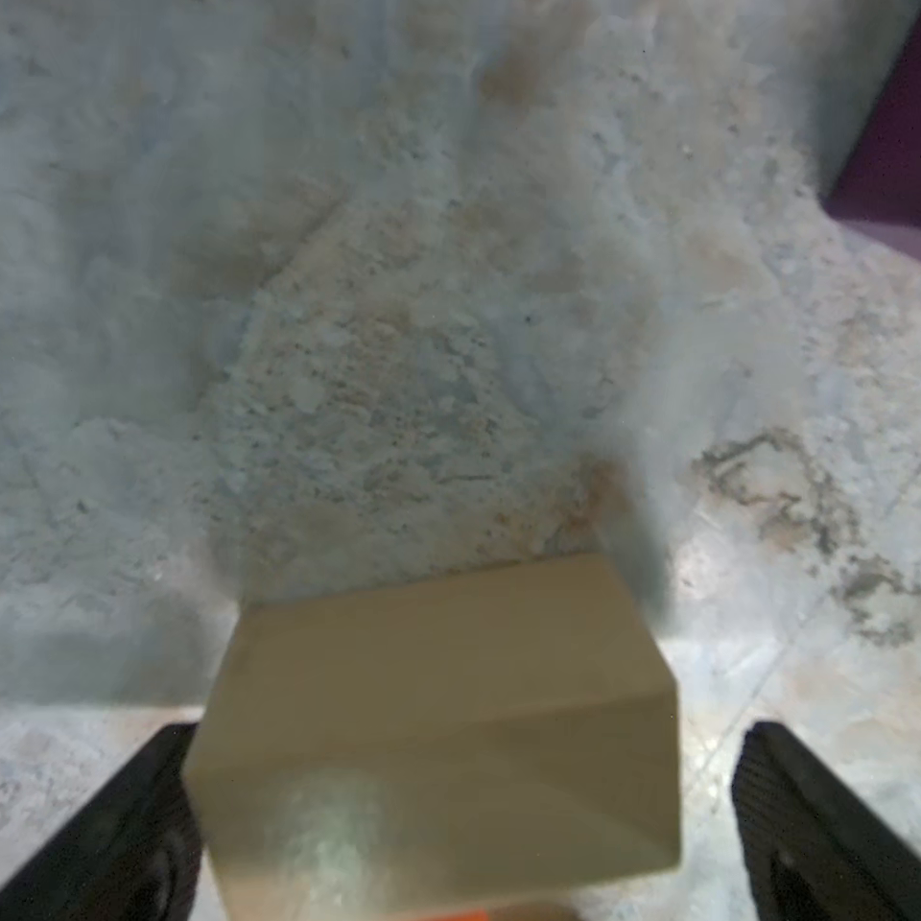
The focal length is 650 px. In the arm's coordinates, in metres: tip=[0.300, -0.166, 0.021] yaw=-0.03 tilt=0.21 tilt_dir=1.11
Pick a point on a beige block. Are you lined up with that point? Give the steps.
Beige block: at (445, 738)
Spot straight below the gripper: (467, 752)
Offset right in the image ≈ -0.005 m
Offset up in the image ≈ 0.017 m
Image right, in the arm's axes = (cos(yaw), sin(yaw)) = (cos(-0.03), sin(-0.03)) = (1.000, -0.030)
Image up, in the arm's axes = (-sin(yaw), cos(yaw)) = (0.030, 1.000)
Move = offset right · image right + offset up · image up = -0.005 · (1.000, -0.030) + 0.017 · (0.030, 1.000) = (-0.004, 0.017) m
Goal = tip + move = (0.300, -0.166) + (-0.004, 0.017) = (0.296, -0.149) m
Distance to move = √((-0.004)² + 0.017²) = 0.017 m
Lined up (within 0.02 m)? 0.017 < 0.02, so yes
